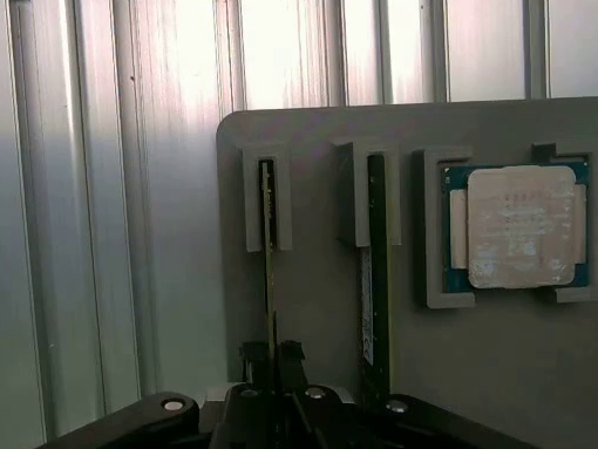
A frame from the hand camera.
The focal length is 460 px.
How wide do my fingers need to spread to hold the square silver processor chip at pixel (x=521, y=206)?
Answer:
~0.038 meters.
